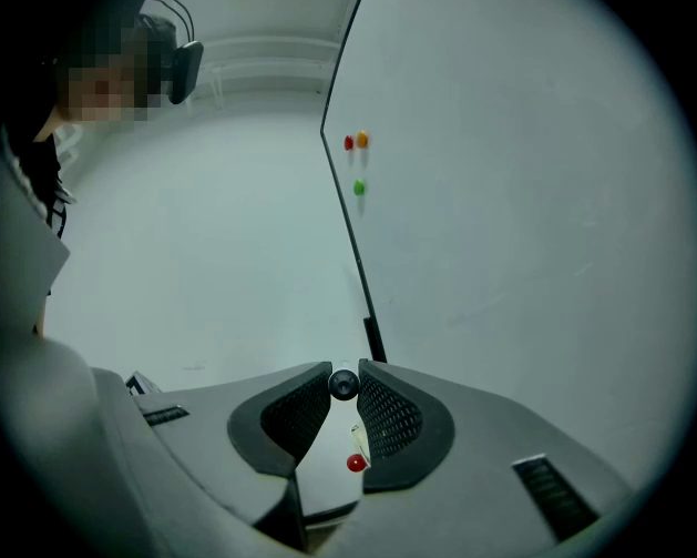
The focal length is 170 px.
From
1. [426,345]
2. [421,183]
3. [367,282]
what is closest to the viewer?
[421,183]

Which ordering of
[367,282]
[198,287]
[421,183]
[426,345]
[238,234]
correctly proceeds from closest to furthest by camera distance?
1. [421,183]
2. [426,345]
3. [367,282]
4. [198,287]
5. [238,234]

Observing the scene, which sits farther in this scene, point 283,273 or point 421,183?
point 283,273

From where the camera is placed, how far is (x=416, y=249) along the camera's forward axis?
0.591 ft

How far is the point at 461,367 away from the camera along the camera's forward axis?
0.453 feet

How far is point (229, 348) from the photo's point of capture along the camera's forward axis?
580 millimetres

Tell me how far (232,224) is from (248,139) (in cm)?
73.6

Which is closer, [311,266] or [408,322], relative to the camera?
[408,322]

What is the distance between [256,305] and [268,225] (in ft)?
1.280

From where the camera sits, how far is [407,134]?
0.145 m

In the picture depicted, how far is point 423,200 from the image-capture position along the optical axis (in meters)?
0.154

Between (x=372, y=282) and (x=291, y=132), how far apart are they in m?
1.371

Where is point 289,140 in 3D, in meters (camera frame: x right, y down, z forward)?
(-0.417, -0.983, 0.944)

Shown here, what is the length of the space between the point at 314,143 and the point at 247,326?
1242mm

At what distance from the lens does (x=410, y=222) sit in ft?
0.589

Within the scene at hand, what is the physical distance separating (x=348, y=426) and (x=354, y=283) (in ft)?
2.237

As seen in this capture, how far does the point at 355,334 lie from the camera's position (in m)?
0.750

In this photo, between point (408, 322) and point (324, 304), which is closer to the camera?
point (408, 322)

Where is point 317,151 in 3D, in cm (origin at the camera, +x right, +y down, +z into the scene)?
(-21.5, -88.3, 97.9)

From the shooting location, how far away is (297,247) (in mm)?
773

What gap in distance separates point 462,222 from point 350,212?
0.255 meters

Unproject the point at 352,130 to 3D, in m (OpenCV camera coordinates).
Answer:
(0.009, -0.279, 0.252)

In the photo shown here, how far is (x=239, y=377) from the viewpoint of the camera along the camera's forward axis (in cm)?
56.0
